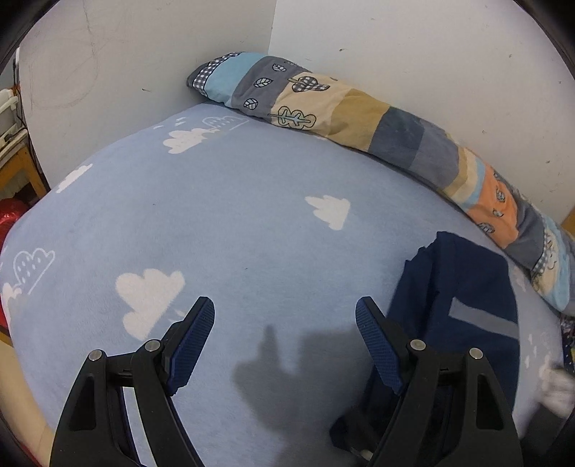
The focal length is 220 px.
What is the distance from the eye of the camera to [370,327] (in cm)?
9.5

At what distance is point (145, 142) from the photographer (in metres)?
0.433

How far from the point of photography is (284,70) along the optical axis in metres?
0.500

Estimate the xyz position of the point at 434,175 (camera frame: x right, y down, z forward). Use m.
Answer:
(0.361, -0.159, 0.430)

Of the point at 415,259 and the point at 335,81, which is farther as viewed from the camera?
the point at 335,81

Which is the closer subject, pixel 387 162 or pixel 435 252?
pixel 435 252

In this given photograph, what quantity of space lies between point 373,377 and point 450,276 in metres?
0.159

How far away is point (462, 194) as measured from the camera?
40.7 cm

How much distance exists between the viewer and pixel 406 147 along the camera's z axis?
16.94 inches

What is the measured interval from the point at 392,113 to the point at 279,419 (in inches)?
25.15

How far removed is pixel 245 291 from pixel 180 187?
0.224 meters

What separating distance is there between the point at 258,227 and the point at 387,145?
14.85 inches

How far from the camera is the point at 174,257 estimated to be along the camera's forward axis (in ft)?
0.856

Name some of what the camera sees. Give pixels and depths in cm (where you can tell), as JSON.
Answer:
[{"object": "light blue cloud-print bed sheet", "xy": [252, 201], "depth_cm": 34.6}, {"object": "long patchwork bolster", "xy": [359, 111], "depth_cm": 45.6}, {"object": "white walls", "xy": [144, 54]}]

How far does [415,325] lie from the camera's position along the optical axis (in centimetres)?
21.3

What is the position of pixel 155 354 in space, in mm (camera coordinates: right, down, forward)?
(-46, 41, 62)

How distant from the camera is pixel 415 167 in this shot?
446 mm
